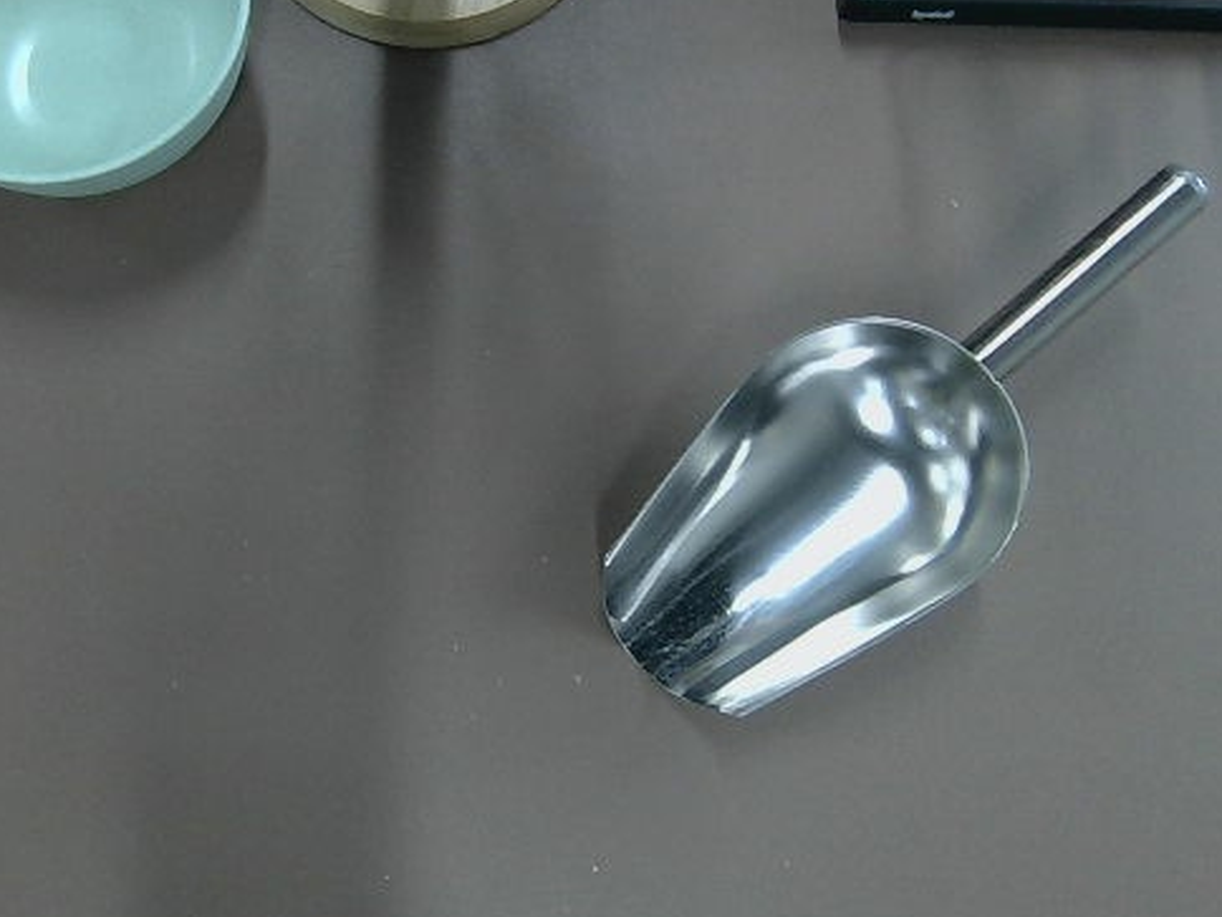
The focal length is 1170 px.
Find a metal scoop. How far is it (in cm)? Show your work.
Position in the image: (849, 493)
Edge pixels: (858, 320), (995, 556)
Size in the image = sqrt((995 - 858)^2 + (556 - 320)^2) = 273 px
Real size: about 8.9 cm
Depth = focal length * real size / size in the image = 1170 * 8.9 / 273 = 38.1 cm
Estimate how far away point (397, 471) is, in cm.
42.3
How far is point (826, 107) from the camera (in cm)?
44.9
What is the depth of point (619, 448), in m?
0.425
